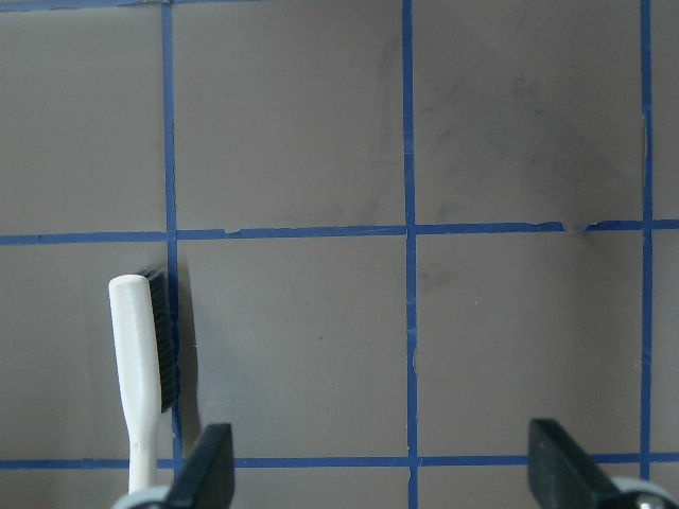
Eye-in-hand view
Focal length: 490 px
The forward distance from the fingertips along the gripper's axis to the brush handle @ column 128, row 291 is 290 millimeters.
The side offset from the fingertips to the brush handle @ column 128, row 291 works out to 208 millimeters to the left.
